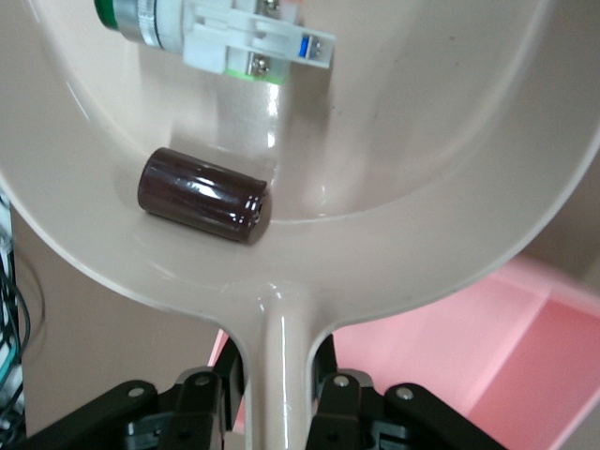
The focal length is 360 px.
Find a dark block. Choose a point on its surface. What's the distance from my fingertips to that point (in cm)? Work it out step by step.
Where the fingertips would meet: at (280, 366), depth ≈ 16.4 cm
Dark block: at (203, 196), depth ≈ 17.0 cm
Forward = object depth - fingertip depth = 17.0 - 16.4 = 0.6 cm
Right of the fingertips ≈ -3.6 cm
Down from the fingertips ≈ -7.8 cm
Distance = √(forward² + right² + down²) = √(0.6² + (-3.6)² + (-7.8)²) = 8.6 cm
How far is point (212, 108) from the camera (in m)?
0.168
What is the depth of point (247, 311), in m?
0.149
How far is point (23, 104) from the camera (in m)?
0.142
